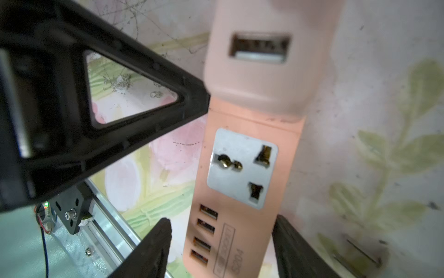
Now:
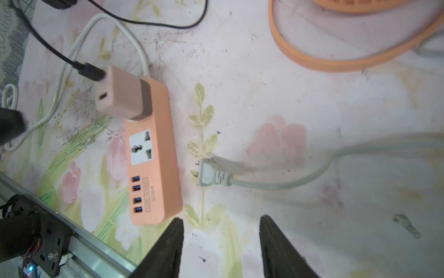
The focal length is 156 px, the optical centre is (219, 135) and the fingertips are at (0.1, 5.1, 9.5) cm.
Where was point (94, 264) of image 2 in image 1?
[119, 245]
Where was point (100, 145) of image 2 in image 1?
[140, 97]
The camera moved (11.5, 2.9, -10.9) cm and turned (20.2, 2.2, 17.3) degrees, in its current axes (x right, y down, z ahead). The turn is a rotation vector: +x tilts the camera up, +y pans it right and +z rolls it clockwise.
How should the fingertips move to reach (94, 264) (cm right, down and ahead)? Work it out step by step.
Same point in image 1: (119, 245)
Lens distortion: small
Without the rotation = (119, 245) rotated by (-20.2, -2.2, -17.3) degrees = (126, 415)
Shift in y = 415 - 264 = 151 px
Pixels from centre = 415 - 135 = 280 px
Depth = (focal length · move down - pixels from centre · move ahead) / shift = (156 · 2.9 - 280 · (-10.9)) / 151 = (452.4 - (-3052)) / 151 = 3504.4 / 151 = 23.2 cm
Right of the camera ≈ -18.8 cm
Down from the camera ≈ 17.9 cm
From the fingertips = (right, down, depth) - fingertips = (-18.8, 17.9, 23.2) - (0.1, 5.1, 9.5) = (-18.9, 12.8, 13.7) cm
Between the fingers? no
